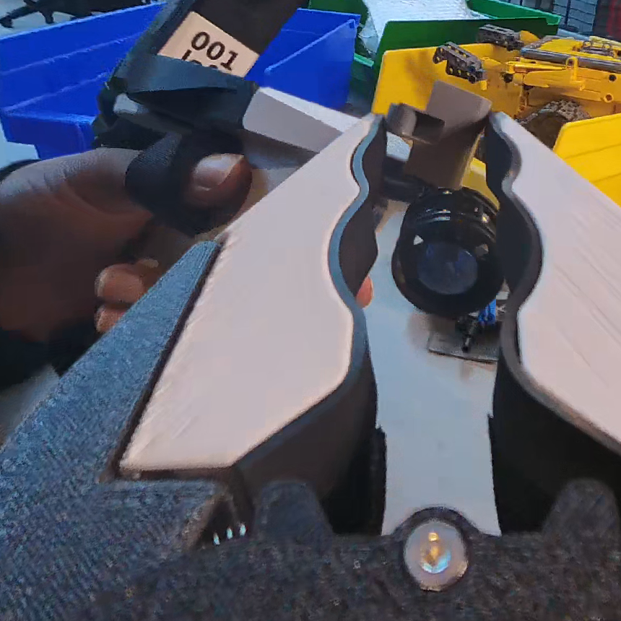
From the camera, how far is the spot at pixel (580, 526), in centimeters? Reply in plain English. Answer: The distance from the camera to the spot at pixel (580, 526) is 5.8 cm.
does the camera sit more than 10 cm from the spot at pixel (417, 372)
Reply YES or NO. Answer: YES
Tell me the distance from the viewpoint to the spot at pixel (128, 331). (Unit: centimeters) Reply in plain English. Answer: The spot at pixel (128, 331) lies at roughly 8.8 cm from the camera.
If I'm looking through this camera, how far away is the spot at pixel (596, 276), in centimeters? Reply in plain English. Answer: The spot at pixel (596, 276) appears at a camera distance of 8.0 cm.
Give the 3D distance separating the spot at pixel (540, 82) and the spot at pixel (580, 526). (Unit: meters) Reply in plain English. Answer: The vector from the spot at pixel (540, 82) to the spot at pixel (580, 526) has a length of 0.424 m.
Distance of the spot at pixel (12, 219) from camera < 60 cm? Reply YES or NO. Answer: YES
